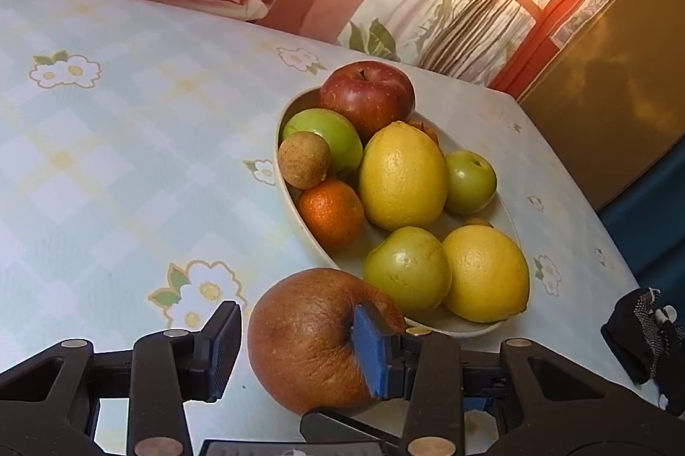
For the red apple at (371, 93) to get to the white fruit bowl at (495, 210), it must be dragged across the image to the right.
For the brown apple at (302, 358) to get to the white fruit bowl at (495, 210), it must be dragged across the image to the right.
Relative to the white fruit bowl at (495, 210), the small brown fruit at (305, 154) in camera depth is closer.
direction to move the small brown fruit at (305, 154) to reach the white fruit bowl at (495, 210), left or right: right
